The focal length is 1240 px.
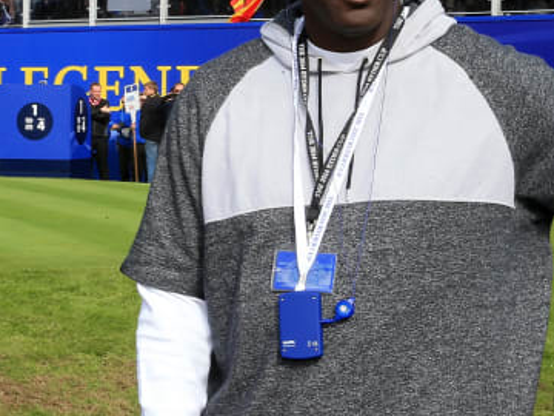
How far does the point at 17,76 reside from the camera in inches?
1088

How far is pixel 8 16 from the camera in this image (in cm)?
2760

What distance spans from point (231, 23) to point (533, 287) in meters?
23.0

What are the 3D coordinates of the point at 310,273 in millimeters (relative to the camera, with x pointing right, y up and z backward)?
(68, -138, -2649)

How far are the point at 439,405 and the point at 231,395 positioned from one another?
1.50 ft

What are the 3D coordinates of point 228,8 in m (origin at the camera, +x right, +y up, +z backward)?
(-1.00, 4.12, -25.51)

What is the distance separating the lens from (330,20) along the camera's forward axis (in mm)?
2834

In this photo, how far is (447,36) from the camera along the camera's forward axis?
2840 mm

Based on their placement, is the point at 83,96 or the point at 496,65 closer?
the point at 496,65

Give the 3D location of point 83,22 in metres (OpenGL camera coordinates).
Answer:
(-4.29, 4.14, -27.22)

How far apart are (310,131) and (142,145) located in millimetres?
22813

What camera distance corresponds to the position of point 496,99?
2.74 m

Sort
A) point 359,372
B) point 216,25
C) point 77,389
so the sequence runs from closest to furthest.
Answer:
point 359,372
point 77,389
point 216,25

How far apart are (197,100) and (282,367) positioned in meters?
0.65

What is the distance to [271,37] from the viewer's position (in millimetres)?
2901

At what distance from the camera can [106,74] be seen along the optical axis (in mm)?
27014

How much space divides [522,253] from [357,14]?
2.10ft

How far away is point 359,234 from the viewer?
8.77 ft

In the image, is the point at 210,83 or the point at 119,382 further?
the point at 119,382

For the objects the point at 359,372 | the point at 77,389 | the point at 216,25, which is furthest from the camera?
the point at 216,25

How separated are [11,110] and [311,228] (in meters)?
23.3

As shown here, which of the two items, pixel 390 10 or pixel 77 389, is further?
pixel 77 389

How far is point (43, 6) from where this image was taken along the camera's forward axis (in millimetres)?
27440
